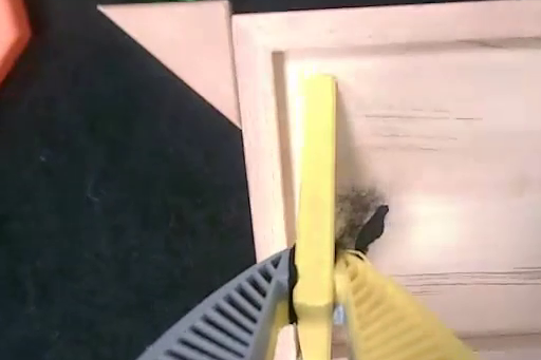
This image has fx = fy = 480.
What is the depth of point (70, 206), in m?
0.148
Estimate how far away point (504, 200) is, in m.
0.149
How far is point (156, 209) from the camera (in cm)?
14.8
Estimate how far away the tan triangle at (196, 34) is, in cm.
12.9
